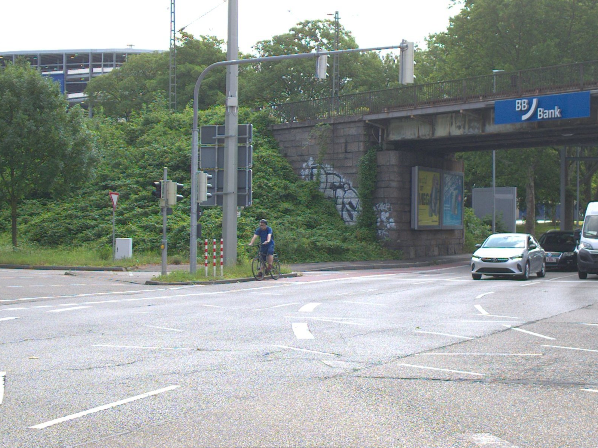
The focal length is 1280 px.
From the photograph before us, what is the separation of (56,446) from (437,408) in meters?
3.85

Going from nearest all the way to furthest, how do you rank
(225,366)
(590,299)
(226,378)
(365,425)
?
(365,425) < (226,378) < (225,366) < (590,299)

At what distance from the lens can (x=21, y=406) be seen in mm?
12942

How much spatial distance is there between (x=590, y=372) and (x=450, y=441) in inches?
251

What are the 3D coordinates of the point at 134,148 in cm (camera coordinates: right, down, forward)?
(-865, -395, 6729)

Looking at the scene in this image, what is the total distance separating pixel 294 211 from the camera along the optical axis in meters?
59.4

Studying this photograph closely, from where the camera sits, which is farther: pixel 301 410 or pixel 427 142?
pixel 427 142

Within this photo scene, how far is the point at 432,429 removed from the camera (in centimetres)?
1063

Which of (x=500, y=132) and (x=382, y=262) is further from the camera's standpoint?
(x=382, y=262)

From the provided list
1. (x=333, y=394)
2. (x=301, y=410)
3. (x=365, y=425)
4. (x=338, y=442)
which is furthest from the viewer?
(x=333, y=394)

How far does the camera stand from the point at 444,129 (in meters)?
54.6

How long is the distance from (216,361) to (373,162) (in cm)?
4067

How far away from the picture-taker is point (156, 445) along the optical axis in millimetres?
9947

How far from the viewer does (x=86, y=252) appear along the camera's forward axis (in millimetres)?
58104

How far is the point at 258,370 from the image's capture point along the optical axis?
16.6m

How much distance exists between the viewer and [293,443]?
9.97 m

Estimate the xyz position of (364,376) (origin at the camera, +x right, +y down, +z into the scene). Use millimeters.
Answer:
(793, 1833, 15484)

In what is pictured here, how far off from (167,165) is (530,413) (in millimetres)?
52875

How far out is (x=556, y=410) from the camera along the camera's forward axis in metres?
11.9

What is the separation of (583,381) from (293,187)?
47.0 metres

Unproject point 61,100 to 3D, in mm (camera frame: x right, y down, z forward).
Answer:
(-10617, -5501, 57159)

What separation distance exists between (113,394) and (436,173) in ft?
157
